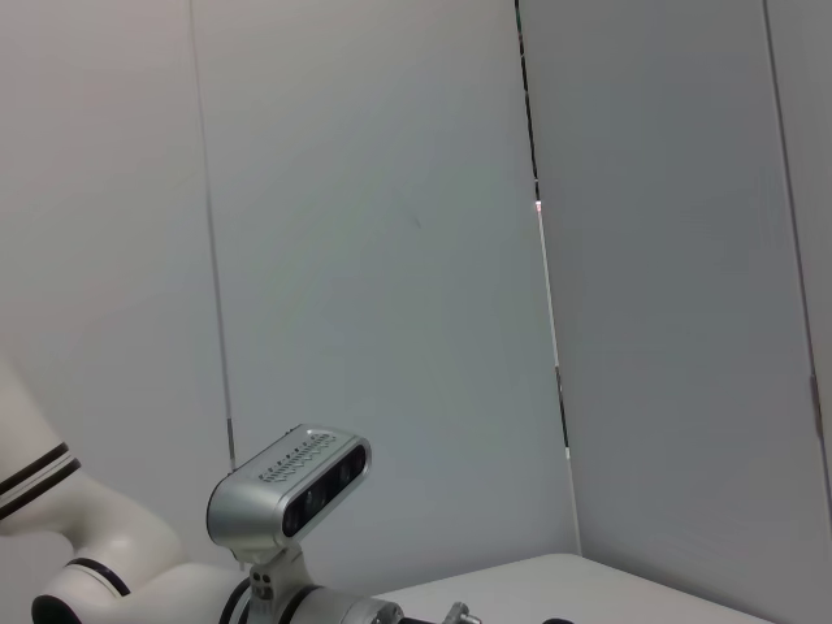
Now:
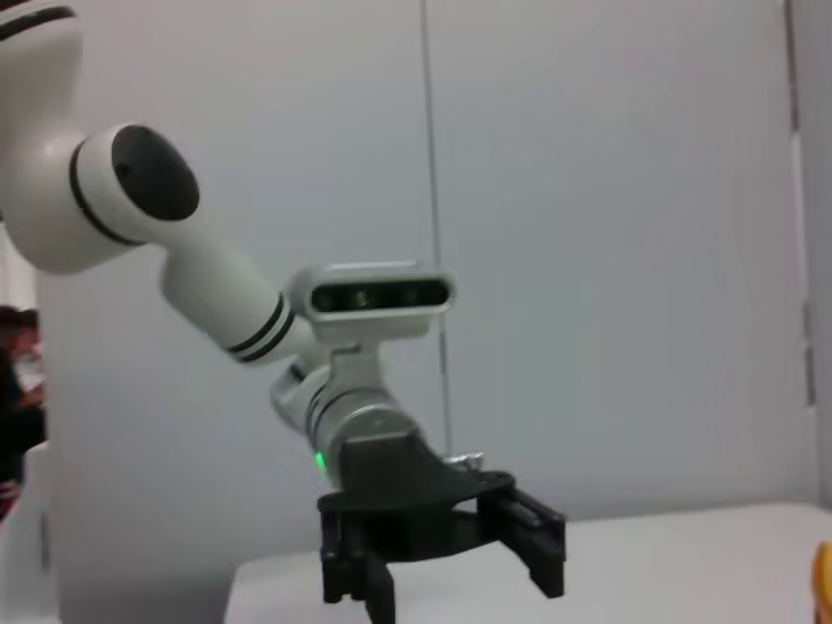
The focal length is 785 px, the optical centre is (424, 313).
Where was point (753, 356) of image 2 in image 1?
[516, 419]
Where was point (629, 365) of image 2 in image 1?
[409, 435]
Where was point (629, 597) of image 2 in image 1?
out of view
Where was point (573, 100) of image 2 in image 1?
[346, 192]
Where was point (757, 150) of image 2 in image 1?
[508, 236]
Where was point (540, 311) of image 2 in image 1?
[323, 389]
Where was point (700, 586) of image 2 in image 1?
out of view
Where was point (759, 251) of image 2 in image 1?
[515, 324]
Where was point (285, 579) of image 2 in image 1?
out of view
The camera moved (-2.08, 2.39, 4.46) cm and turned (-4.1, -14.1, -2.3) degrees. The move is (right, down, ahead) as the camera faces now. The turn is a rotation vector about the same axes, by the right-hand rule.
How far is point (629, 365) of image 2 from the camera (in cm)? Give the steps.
Same point in image 1: (409, 435)
Lens distortion: small
Without the rotation = (409, 435) rotated by (4.1, 14.1, 2.3) degrees = (601, 383)
Parallax in x = 601 - 629 = -28 px
Pixels from centre = 601 - 424 = 177 px
Depth = (focal length * move right - pixels from centre * move ahead) / parallax = (785 * (-2.08) - 177 * 4.46) / (-28) = (-1632.8 - 789.42) / (-28) = -2422.22 / (-28) = 86.5 cm
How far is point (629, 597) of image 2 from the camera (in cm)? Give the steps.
Same point in image 1: out of view, so can't triangulate
Depth ~ 65.8 cm
